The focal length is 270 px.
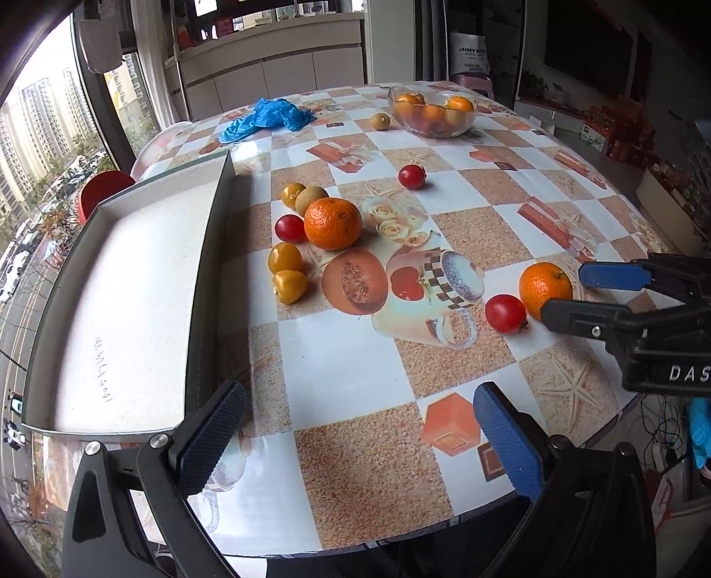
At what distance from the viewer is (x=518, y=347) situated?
0.138 meters

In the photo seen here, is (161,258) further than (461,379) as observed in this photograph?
Yes

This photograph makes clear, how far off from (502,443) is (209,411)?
4.07 inches

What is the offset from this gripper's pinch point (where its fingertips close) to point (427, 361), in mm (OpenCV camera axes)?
(37, -4, 10)

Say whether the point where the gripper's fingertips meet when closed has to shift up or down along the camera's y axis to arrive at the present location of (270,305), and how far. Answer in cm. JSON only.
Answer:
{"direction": "up", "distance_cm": 3.4}

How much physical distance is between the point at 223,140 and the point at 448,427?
477 mm

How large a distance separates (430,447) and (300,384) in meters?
0.073

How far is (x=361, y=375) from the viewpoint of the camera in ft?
0.451

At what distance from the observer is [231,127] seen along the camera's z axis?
1.168 feet

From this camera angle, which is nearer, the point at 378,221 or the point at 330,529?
the point at 330,529

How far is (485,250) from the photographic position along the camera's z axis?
0.600 feet

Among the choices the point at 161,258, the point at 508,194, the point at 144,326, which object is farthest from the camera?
the point at 508,194

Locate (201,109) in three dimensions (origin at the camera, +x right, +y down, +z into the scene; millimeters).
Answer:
(-894, -1106, 1075)

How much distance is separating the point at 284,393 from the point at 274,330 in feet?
0.130

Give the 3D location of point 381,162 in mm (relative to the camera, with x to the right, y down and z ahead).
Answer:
(24, -150, 262)

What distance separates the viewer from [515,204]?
21.5 centimetres

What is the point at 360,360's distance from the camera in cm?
14.3

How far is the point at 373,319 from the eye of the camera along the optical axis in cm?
15.7

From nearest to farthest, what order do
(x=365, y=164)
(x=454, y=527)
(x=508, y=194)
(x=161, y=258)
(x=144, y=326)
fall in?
(x=454, y=527), (x=144, y=326), (x=161, y=258), (x=508, y=194), (x=365, y=164)

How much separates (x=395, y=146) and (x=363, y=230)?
16.2 cm

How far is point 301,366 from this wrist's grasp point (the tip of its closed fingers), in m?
0.032

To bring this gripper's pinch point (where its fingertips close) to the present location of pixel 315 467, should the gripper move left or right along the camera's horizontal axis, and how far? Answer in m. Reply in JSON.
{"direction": "left", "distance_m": 0.020}

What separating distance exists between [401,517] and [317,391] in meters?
0.076

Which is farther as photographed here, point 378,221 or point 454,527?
point 378,221

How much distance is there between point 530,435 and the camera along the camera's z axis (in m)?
0.067

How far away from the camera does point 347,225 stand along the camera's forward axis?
0.546 ft

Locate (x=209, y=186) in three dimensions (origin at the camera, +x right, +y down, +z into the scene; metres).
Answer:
(-0.170, -0.133, 0.258)
